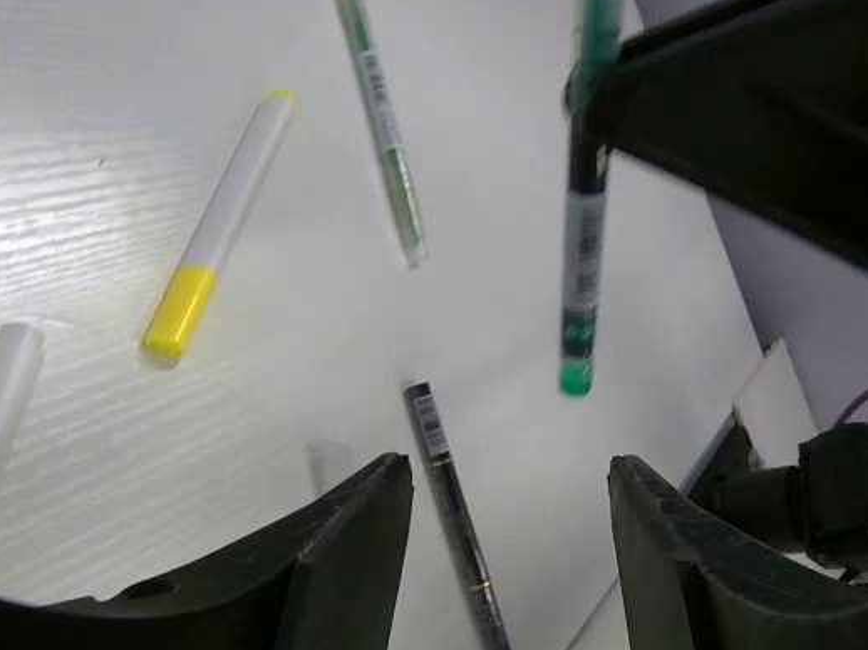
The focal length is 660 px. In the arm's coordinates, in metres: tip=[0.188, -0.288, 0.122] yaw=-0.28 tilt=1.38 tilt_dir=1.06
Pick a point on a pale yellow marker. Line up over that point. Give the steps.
Pale yellow marker: at (173, 325)
Where the gripper would land: (252, 528)
Error right in the picture ≈ -0.041 m
Error up in the picture ≈ 0.058 m
Picture right, in the arm's axes = (cos(yaw), sin(yaw)) = (cos(-0.28), sin(-0.28)) = (0.961, -0.276)
Picture up, in the arm's axes = (-sin(yaw), cos(yaw)) = (0.276, 0.961)
Move = error right × picture right + error up × picture up = -0.041 × (0.961, -0.276) + 0.058 × (0.276, 0.961) = (-0.023, 0.067) m
Target = tip + move = (0.188, -0.288) + (-0.023, 0.067) = (0.165, -0.221) m
Length of the move = √((-0.023)² + 0.067²) = 0.071 m
Already lined up (within 0.02 m)? 0.071 ≥ 0.02, so no
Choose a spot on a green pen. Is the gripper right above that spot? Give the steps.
Green pen: at (359, 34)
Where the gripper would land: (252, 528)
Error right in the picture ≈ 0.008 m
Error up in the picture ≈ 0.232 m
Picture right, in the arm's axes = (cos(yaw), sin(yaw)) = (cos(-0.28), sin(-0.28)) = (0.961, -0.276)
Picture up, in the arm's axes = (-sin(yaw), cos(yaw)) = (0.276, 0.961)
Move = error right × picture right + error up × picture up = 0.008 × (0.961, -0.276) + 0.232 × (0.276, 0.961) = (0.072, 0.221) m
Target = tip + move = (0.188, -0.288) + (0.072, 0.221) = (0.260, -0.067) m
Length of the move = √(0.072² + 0.221²) = 0.232 m
Lined up (within 0.02 m)? 0.232 ≥ 0.02, so no
